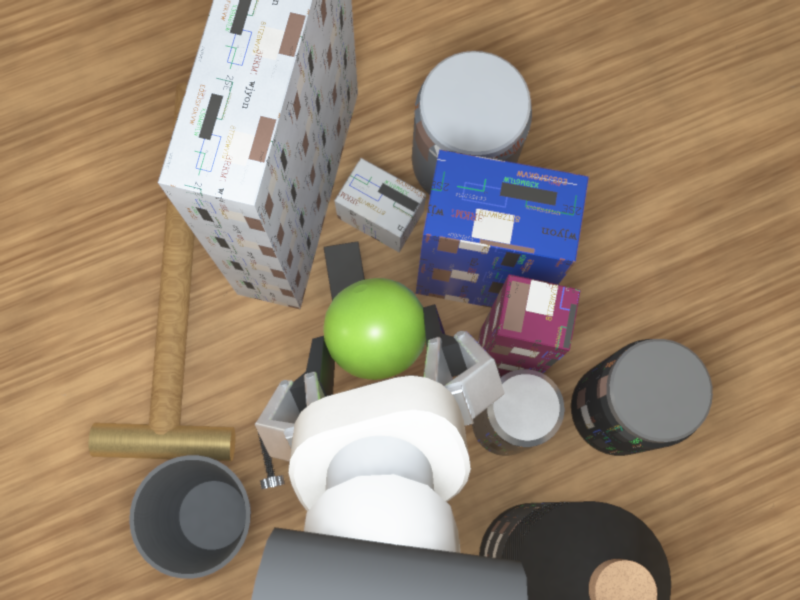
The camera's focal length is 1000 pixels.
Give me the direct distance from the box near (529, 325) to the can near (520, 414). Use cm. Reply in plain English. Between the box near (529, 325) and the can near (520, 414), the distance is 8.5 cm.
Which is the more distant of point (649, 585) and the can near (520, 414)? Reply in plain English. Of point (649, 585) and the can near (520, 414), the more remote from the camera is the can near (520, 414).
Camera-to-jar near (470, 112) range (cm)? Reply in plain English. Measured from the camera, the jar near (470, 112) is 73.1 cm away.
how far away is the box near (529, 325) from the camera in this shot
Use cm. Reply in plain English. Relative to the camera, the box near (529, 325) sits at a depth of 62.2 cm.
